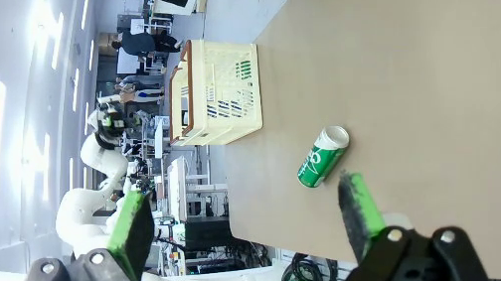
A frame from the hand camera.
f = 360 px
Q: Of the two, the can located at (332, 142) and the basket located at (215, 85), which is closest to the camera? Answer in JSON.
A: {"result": "can"}
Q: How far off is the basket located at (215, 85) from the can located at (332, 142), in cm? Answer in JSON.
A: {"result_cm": 45.0}
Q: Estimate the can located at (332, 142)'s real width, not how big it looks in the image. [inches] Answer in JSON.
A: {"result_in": 1.9}
